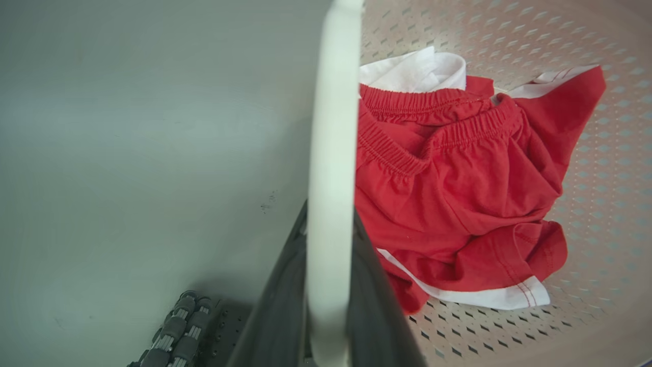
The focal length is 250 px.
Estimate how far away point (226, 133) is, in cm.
20.4
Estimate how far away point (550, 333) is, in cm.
17.2
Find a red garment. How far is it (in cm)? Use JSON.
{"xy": [458, 193], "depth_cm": 18.6}
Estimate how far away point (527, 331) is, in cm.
17.5
